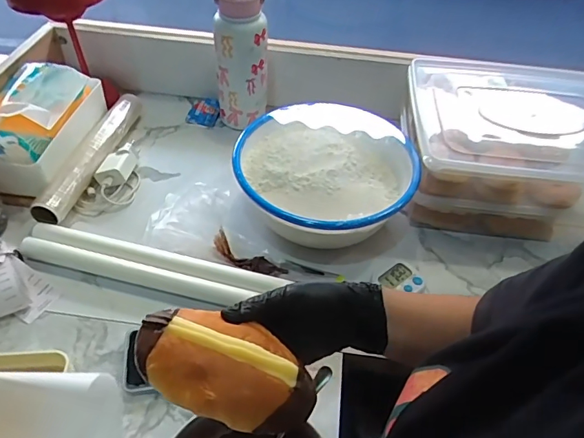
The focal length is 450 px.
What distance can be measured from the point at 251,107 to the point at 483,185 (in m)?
0.411

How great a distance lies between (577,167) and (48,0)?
79.4cm

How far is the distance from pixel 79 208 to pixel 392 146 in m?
0.491

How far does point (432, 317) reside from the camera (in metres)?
0.408

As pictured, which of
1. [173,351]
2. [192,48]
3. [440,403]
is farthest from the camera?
[192,48]

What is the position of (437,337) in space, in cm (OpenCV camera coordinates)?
(12.8, 10.4, 39.8)

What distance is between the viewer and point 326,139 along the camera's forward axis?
2.272 feet

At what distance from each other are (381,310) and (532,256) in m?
0.368

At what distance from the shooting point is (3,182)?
0.652m

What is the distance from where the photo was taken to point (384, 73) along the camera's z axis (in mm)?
802

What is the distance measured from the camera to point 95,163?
0.726 metres

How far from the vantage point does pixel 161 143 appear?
79.9 cm

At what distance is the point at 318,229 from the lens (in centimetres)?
55.9

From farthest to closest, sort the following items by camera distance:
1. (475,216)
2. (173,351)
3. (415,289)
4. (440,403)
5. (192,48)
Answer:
1. (192,48)
2. (475,216)
3. (415,289)
4. (173,351)
5. (440,403)

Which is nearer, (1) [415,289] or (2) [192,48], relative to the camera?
(1) [415,289]

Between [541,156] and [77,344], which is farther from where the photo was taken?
[541,156]

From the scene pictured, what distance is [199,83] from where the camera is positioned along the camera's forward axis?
86.2 cm

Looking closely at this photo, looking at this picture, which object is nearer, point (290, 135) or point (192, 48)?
point (290, 135)

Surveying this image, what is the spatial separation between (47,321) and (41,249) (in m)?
0.100

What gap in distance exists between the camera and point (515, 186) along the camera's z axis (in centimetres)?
59.8

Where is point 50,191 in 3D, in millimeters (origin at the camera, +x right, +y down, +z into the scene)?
(-345, -39, 647)

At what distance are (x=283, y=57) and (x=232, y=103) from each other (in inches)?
4.74

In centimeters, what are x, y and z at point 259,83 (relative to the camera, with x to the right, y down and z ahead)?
(-5.6, -23.3, 77.6)
